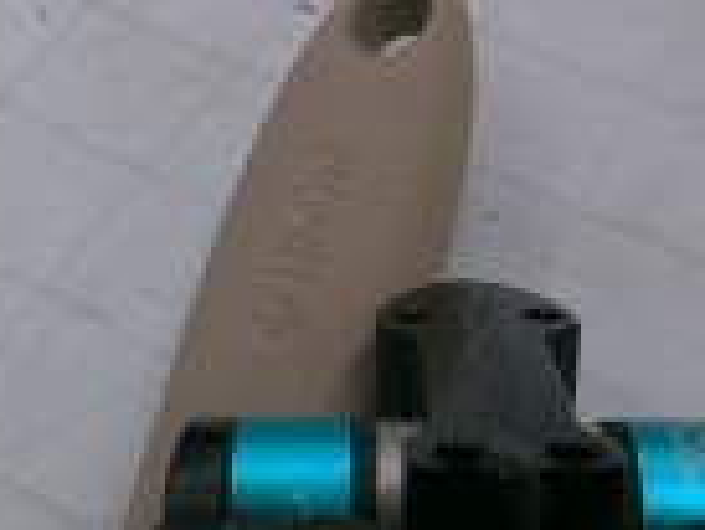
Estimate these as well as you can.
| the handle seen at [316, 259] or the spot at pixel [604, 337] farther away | the spot at pixel [604, 337] |
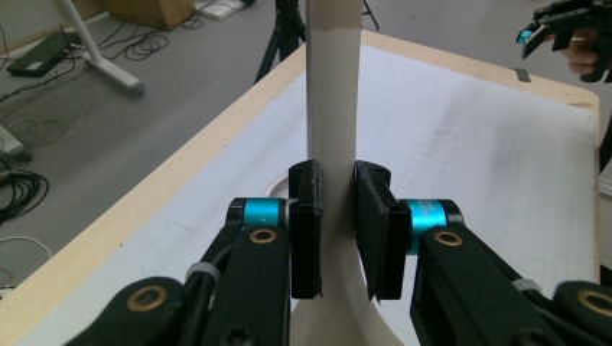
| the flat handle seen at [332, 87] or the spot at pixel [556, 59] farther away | the spot at pixel [556, 59] |
